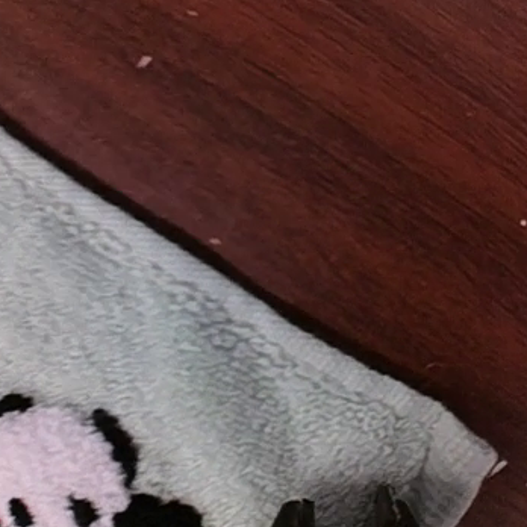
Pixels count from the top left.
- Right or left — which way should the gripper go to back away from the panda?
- Right
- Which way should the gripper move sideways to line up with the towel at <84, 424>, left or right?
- Left
